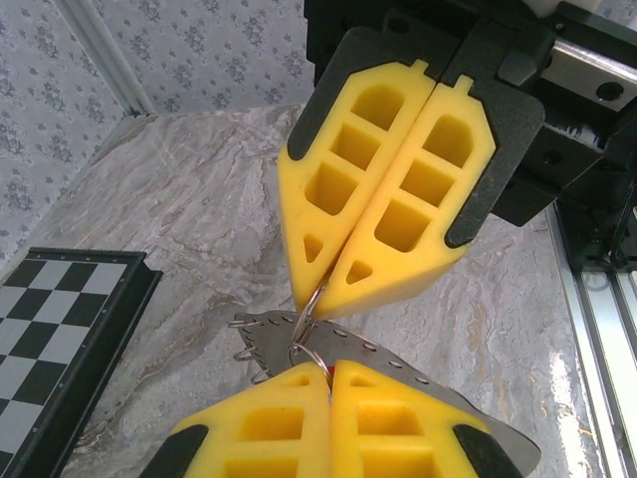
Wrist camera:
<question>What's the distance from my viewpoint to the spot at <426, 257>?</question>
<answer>3.5 in.</answer>
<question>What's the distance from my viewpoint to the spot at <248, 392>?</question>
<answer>3.0 in.</answer>
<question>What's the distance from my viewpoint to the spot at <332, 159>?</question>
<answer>3.7 in.</answer>
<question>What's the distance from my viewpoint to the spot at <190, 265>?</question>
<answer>19.1 in.</answer>
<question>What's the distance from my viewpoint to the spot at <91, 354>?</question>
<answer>15.3 in.</answer>
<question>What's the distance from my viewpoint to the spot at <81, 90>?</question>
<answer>28.1 in.</answer>
